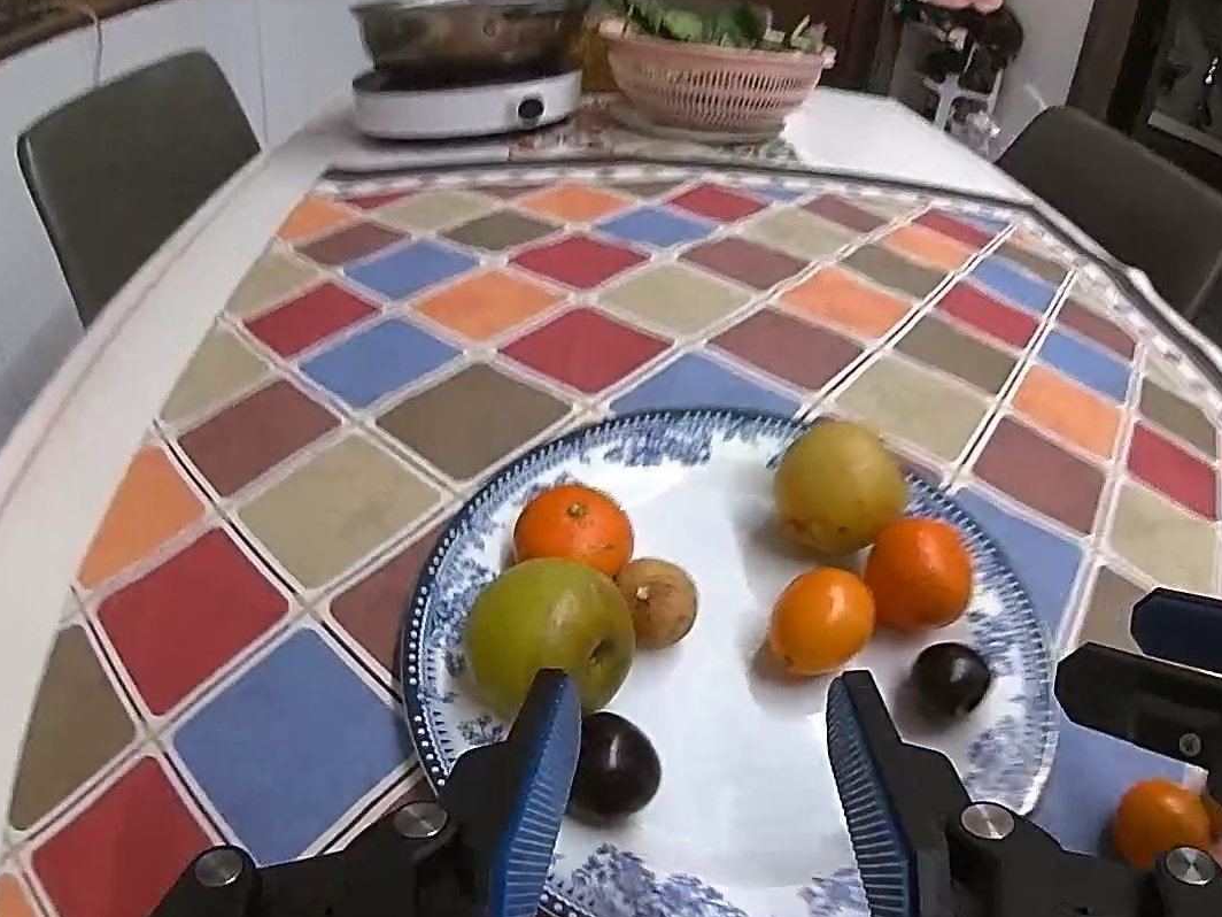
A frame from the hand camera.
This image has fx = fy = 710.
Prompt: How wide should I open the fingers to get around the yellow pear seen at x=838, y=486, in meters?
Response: about 0.047 m

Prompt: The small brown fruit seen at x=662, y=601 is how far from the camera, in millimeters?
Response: about 212 mm

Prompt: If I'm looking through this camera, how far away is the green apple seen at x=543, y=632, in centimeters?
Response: about 17.7 cm

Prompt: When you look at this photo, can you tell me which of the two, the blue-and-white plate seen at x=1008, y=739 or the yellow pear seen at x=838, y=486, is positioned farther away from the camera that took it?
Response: the yellow pear

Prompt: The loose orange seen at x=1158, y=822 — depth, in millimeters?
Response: about 170 mm

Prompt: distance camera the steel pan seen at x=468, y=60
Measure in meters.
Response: about 0.537 m

